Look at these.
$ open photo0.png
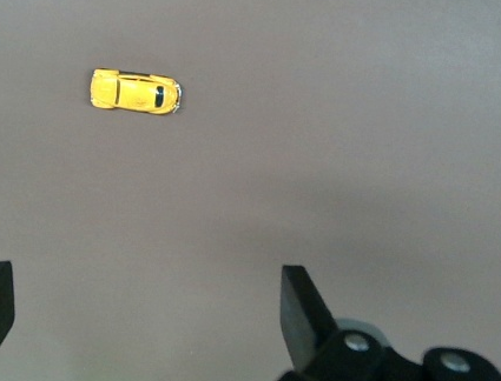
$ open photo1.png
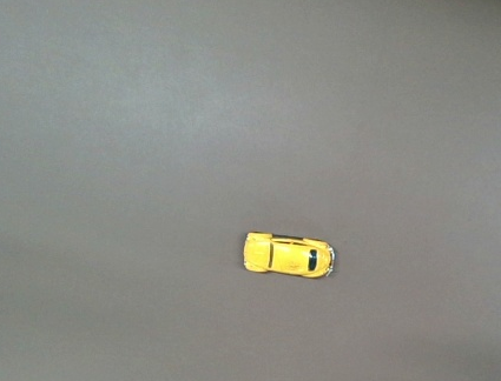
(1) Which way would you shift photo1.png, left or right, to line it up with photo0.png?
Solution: left
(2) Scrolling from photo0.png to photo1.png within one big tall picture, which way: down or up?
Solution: up
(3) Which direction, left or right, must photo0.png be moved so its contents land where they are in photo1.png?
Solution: right
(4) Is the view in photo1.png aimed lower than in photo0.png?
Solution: no
